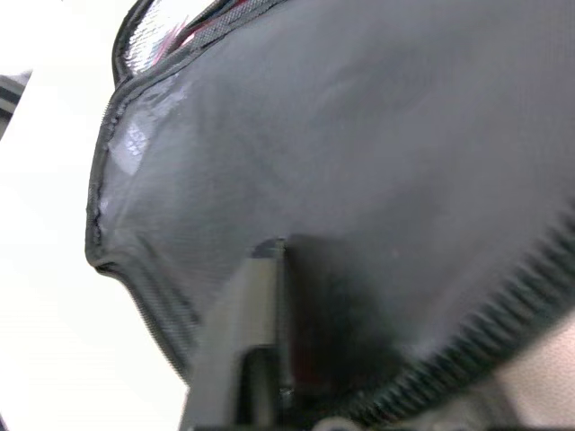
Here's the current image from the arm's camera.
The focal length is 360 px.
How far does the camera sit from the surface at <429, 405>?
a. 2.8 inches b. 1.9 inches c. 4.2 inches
a
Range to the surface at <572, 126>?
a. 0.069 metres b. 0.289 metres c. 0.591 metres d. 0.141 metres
a
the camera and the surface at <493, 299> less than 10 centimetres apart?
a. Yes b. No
a
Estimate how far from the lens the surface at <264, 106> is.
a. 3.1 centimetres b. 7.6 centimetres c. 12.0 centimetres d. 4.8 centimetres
c
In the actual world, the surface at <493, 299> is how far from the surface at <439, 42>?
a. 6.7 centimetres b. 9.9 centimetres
a
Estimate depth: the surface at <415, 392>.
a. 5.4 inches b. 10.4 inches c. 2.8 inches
c
